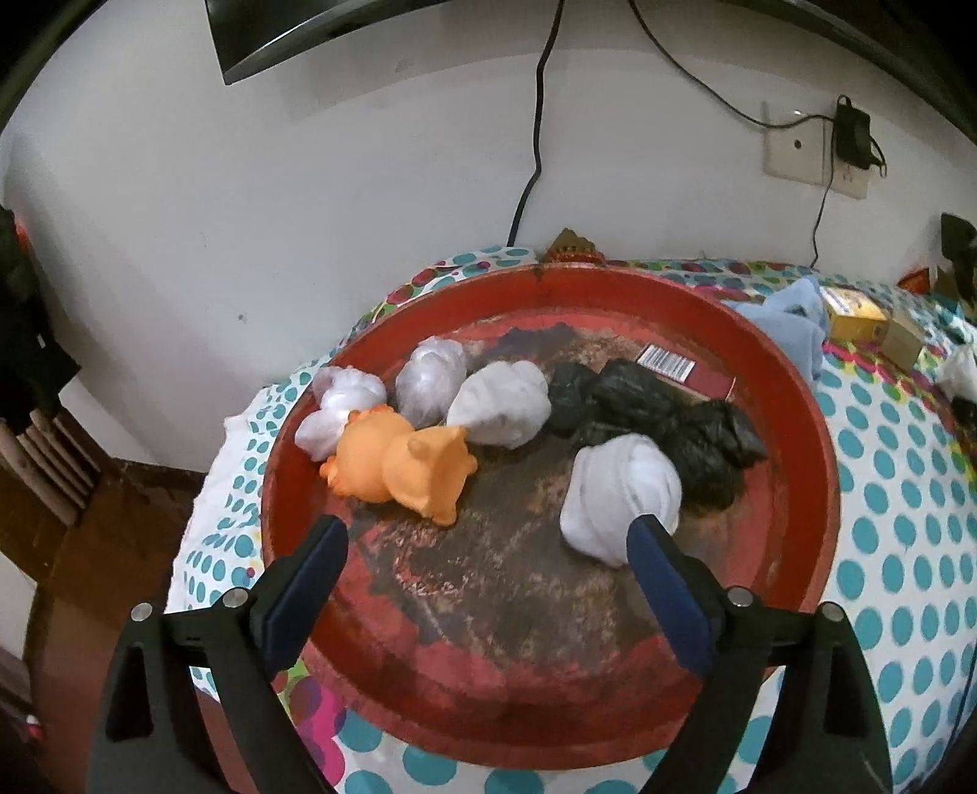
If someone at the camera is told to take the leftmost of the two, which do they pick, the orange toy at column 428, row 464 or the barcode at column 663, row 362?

The orange toy.

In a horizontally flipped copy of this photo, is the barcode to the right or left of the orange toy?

Left.

